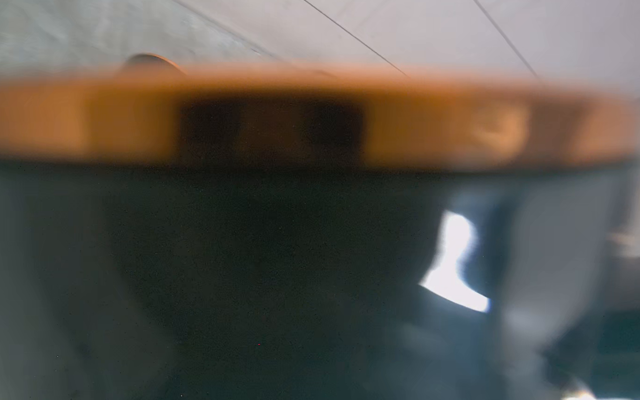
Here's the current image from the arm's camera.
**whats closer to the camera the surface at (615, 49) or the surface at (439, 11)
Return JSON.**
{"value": "surface at (439, 11)"}

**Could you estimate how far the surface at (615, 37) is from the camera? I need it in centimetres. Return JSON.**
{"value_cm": 52.6}

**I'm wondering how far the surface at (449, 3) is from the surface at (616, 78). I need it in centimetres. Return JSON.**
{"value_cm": 36.8}

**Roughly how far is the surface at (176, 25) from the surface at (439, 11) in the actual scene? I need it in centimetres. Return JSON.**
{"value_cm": 34.2}

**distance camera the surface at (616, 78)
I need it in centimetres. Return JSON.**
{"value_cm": 61.3}

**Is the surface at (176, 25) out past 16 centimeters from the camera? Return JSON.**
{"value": true}

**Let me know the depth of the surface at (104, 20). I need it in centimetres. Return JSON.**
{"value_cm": 24.8}

